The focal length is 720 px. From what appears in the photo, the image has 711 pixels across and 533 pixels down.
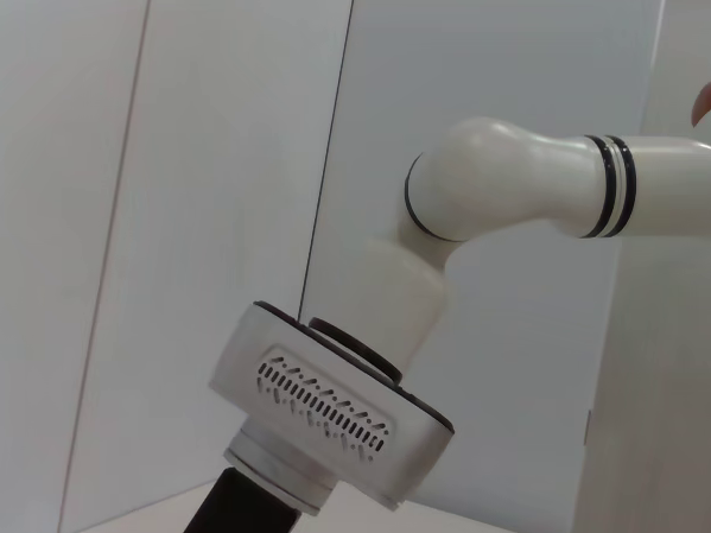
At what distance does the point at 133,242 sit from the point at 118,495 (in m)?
0.239

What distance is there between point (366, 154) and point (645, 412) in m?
1.144

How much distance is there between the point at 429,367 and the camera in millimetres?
933

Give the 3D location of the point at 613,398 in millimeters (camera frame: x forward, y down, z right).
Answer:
(1762, 320, 624)

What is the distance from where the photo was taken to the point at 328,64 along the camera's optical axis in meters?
0.946

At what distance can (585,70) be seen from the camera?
0.908 metres

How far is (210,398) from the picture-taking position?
807 mm

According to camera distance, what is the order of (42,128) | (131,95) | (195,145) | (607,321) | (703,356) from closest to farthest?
(42,128) → (131,95) → (195,145) → (607,321) → (703,356)

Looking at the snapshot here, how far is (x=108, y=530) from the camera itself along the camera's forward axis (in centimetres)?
65.4

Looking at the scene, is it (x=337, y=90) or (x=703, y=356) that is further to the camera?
(x=703, y=356)

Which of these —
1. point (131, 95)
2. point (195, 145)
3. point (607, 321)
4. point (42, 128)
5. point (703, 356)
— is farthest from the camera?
point (703, 356)

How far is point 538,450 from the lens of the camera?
2.949ft

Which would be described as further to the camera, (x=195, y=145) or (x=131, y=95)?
(x=195, y=145)

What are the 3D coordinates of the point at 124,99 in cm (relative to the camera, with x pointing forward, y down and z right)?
(59.9, -13.8, -19.0)

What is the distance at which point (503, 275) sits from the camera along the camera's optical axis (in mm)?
920

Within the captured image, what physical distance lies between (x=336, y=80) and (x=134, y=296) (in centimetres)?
46.1

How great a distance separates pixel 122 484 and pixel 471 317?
1.512 feet

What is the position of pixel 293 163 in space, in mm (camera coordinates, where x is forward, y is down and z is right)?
(903, -129, -77)

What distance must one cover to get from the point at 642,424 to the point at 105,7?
1583 mm

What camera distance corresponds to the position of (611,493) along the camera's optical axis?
5.705 ft

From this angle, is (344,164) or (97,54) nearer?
(97,54)

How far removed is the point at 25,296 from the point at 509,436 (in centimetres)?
60.1

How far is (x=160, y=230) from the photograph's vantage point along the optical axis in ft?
2.213
